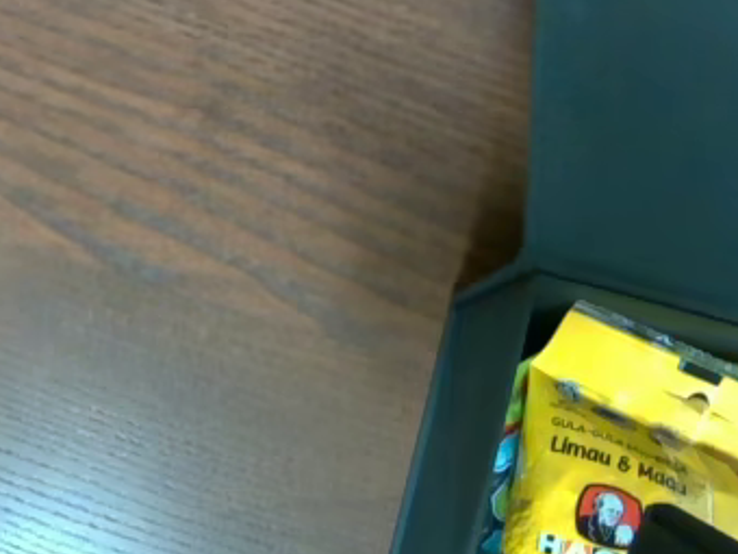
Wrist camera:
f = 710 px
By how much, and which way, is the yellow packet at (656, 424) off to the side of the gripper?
109 millimetres to the right
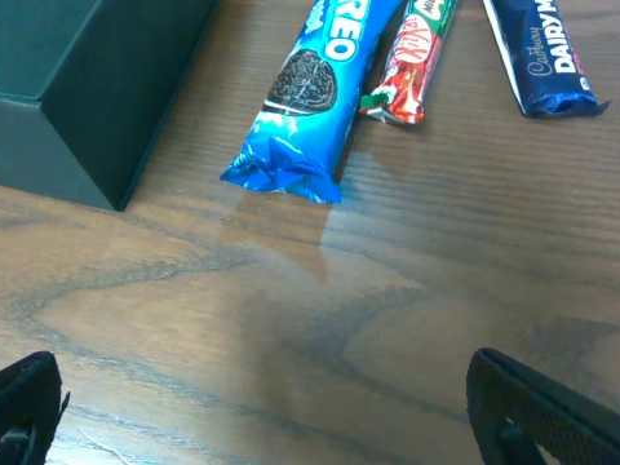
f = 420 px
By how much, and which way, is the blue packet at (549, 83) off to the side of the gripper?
148 millimetres to the right
